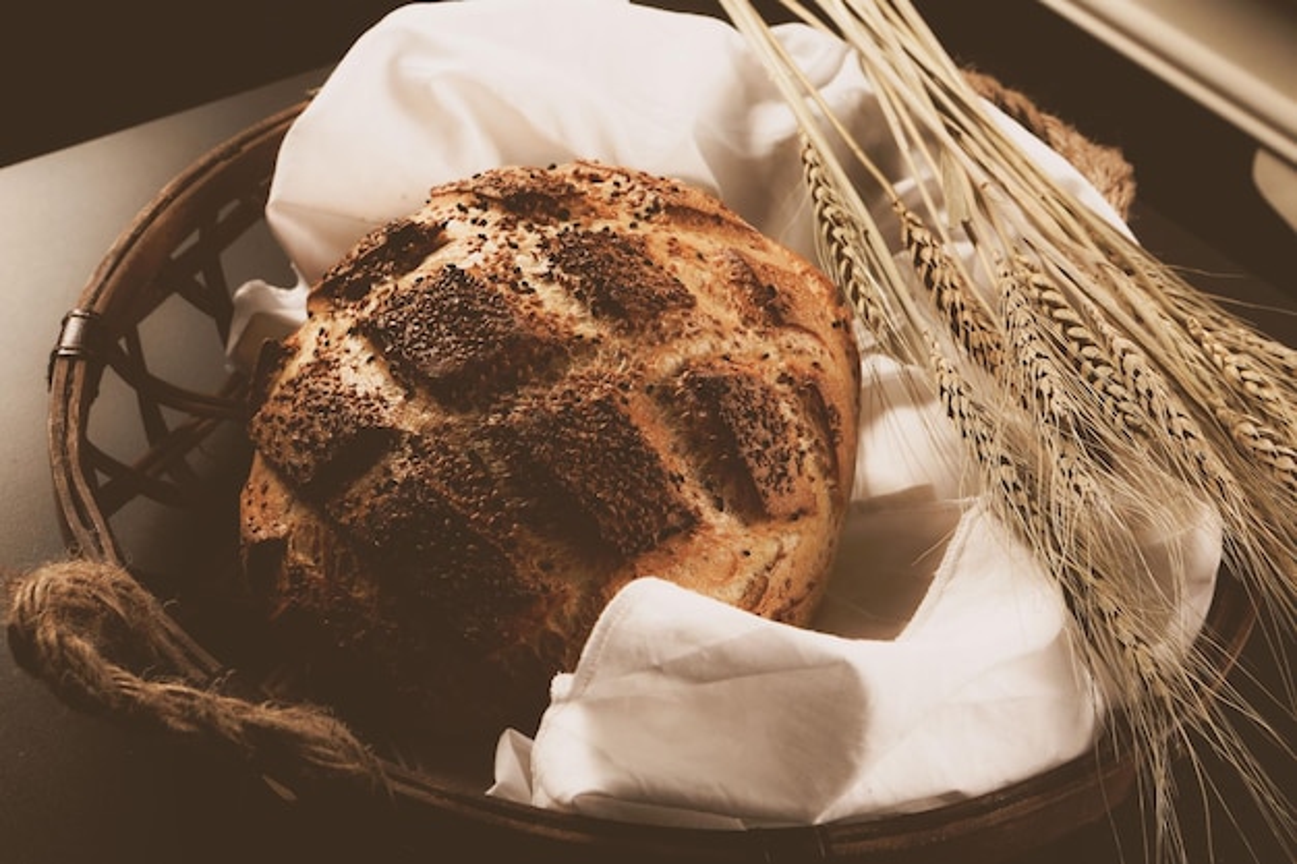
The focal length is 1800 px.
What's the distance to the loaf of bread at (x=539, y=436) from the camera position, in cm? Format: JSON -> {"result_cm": 53.9}
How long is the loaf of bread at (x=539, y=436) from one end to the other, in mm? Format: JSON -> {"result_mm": 200}
